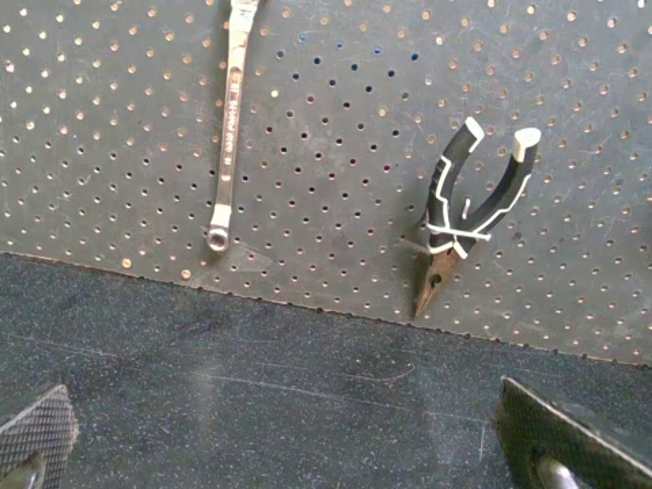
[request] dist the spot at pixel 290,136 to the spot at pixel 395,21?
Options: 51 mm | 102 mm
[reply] 102 mm
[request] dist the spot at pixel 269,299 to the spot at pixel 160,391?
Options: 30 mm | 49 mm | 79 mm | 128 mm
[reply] 128 mm
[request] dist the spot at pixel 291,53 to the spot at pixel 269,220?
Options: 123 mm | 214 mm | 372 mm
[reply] 123 mm
